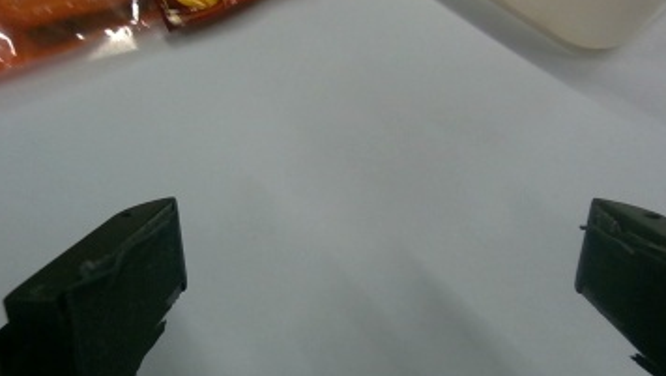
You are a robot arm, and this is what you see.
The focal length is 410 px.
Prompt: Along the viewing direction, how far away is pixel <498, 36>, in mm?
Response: 202 mm

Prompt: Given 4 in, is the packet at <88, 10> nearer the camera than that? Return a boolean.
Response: false

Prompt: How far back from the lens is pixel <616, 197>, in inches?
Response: 6.2 in

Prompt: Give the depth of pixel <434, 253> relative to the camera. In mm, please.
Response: 145 mm

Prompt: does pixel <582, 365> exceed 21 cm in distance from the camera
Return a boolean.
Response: false

